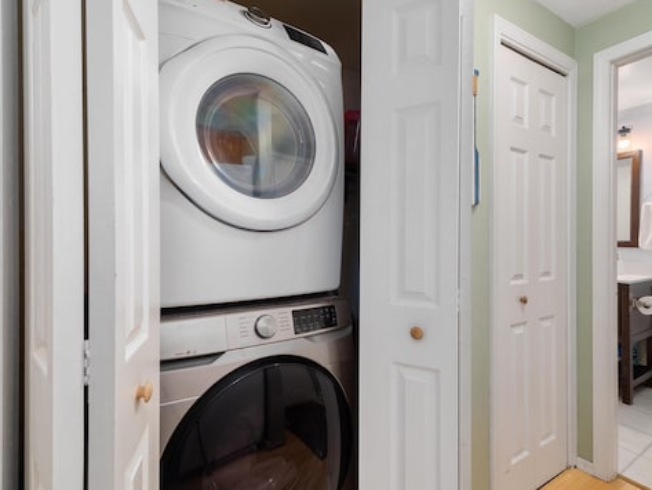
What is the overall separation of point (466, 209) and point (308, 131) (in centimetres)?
51

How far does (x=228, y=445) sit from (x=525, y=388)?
4.58ft

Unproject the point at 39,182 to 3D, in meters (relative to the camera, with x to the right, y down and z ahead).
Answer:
(-0.41, -0.09, 0.54)

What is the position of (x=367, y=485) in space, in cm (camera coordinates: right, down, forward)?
(13, 75, 112)

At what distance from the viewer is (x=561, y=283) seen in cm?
182

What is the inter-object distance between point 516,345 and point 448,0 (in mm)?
1395

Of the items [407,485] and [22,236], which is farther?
[407,485]

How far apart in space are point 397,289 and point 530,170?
1.07 meters

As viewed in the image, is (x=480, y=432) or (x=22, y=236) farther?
(x=480, y=432)

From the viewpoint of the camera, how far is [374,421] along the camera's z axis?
111 centimetres

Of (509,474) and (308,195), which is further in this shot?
(509,474)

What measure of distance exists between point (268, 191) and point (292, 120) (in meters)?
0.23

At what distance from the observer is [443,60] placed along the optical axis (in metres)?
1.00

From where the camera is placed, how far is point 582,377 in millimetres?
1851

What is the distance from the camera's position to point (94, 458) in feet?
1.55

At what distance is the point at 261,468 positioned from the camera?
995 millimetres

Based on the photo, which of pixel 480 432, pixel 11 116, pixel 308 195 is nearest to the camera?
pixel 11 116

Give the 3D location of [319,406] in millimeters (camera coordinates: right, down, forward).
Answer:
(-18, 485, 1092)

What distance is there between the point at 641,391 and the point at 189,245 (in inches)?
143

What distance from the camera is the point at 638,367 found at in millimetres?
2881

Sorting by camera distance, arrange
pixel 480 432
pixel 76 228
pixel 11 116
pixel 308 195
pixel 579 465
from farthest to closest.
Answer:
pixel 579 465
pixel 480 432
pixel 308 195
pixel 11 116
pixel 76 228

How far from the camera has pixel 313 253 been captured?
110cm

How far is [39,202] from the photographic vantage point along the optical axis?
0.54m
